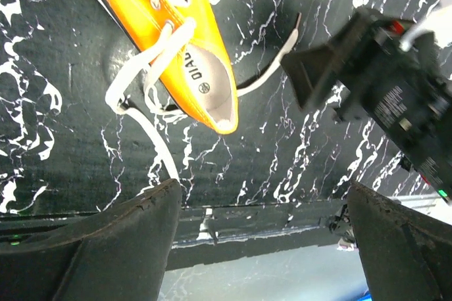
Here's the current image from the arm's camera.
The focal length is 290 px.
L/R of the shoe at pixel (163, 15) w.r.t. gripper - Left
